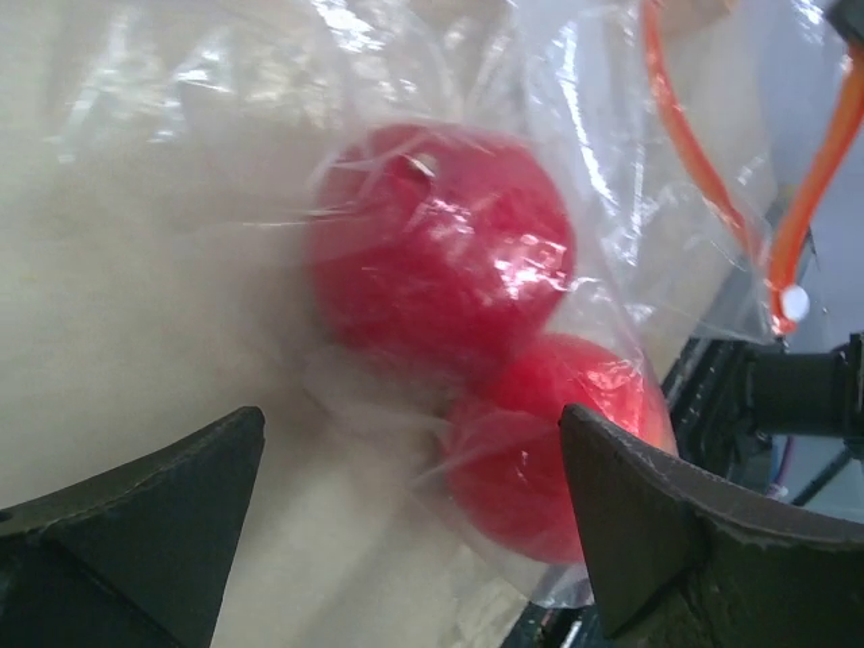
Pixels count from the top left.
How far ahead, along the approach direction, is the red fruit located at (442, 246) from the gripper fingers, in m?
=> 0.023 m.
